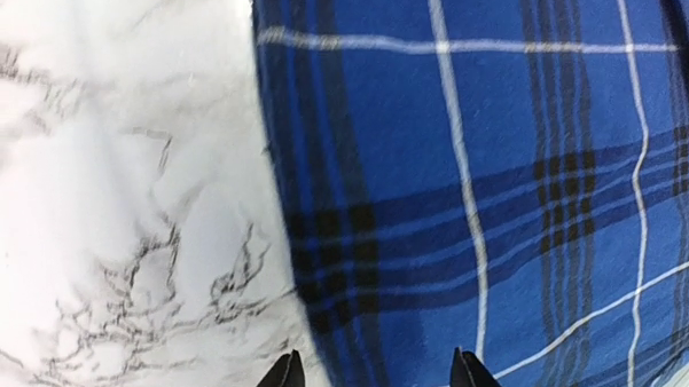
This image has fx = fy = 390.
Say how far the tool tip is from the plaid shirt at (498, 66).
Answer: around 10.4 cm
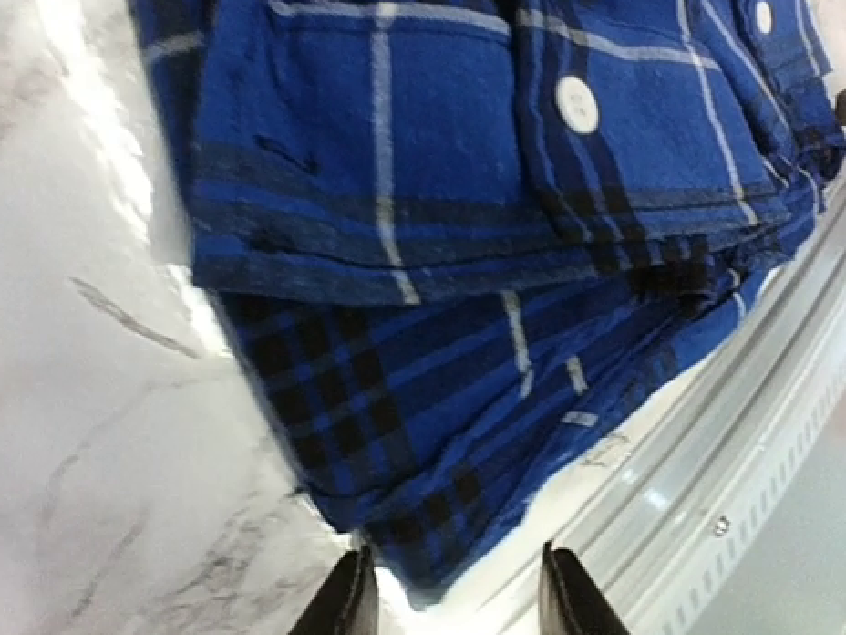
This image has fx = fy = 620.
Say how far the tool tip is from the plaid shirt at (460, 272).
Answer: around 5.7 cm
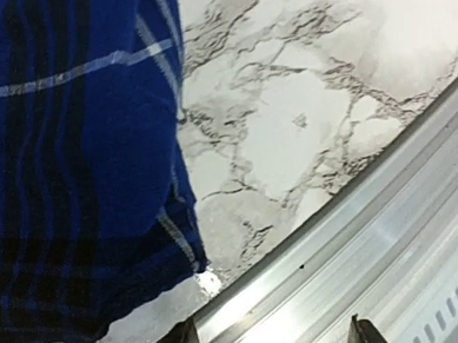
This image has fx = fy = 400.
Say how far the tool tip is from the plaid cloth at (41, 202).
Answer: around 8.3 cm
